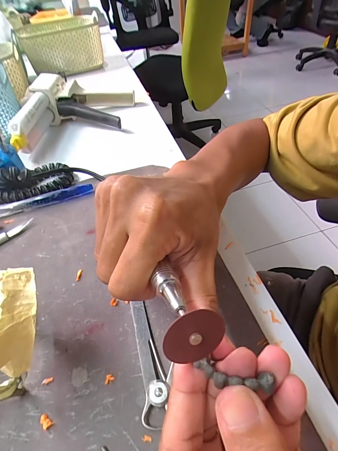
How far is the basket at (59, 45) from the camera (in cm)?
59.9
